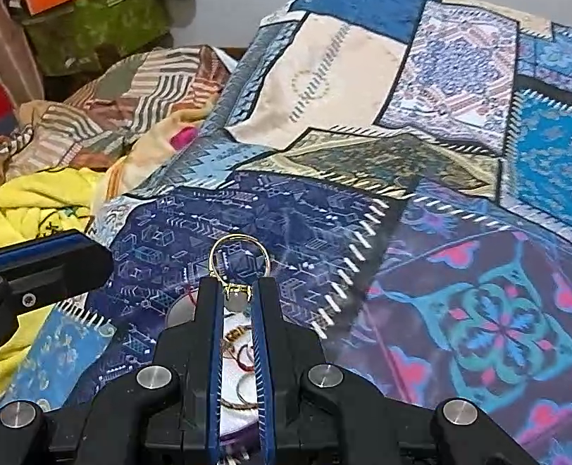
From where the picture was taken, point (46, 35) is about 137.1 centimetres away.
From the camera's viewpoint, the farther of point (505, 158) and point (345, 346) is point (505, 158).
The distance between the lens and point (175, 270) is 30.4 centimetres.
Between point (270, 389) and point (46, 196), the nearer to the camera turns out to be point (270, 389).
Relative to the camera, point (56, 242) sits at a depth of 15.0 centimetres.
